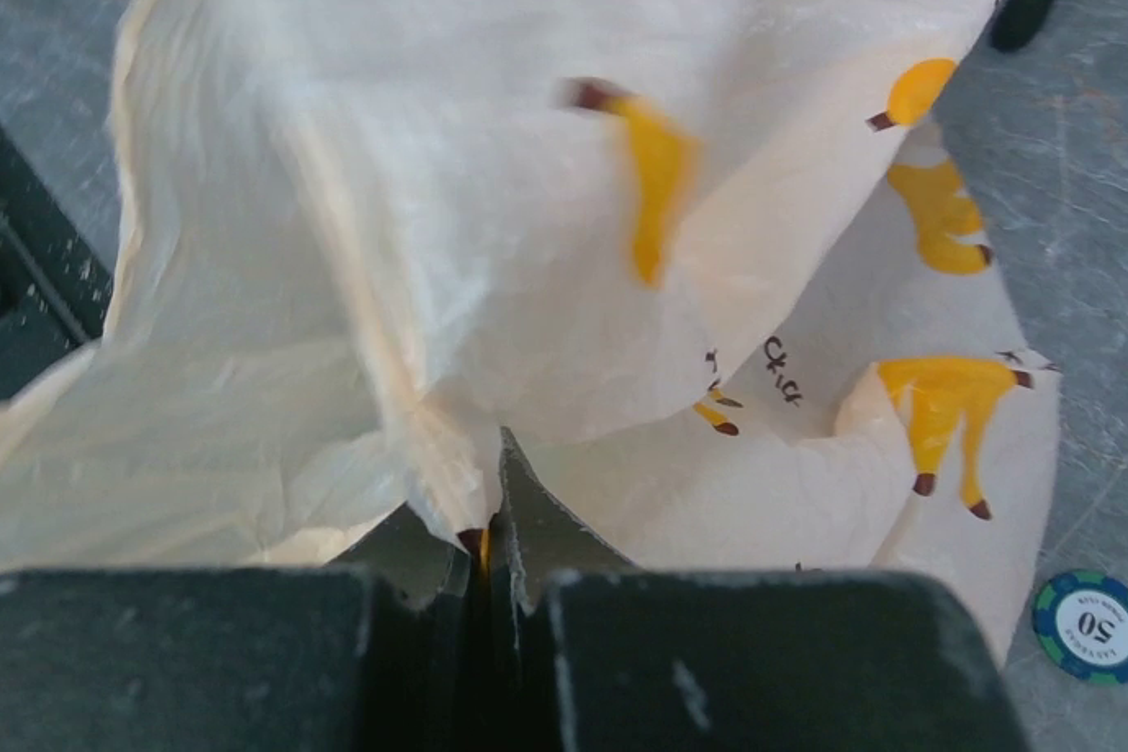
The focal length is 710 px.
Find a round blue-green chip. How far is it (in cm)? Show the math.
Position in the image: (1092, 628)
Edge pixels: (1095, 572), (1095, 682)
Span in pixels = 682 − 572 = 110 px
True span ≈ 4.0 cm
Distance = focal length × true span ÷ span in pixels = 710 × 4.0 ÷ 110 = 25.8 cm
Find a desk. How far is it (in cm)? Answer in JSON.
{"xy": [1109, 294], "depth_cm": 29.9}
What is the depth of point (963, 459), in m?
0.244
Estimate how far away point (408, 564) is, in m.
0.078
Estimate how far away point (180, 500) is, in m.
0.233
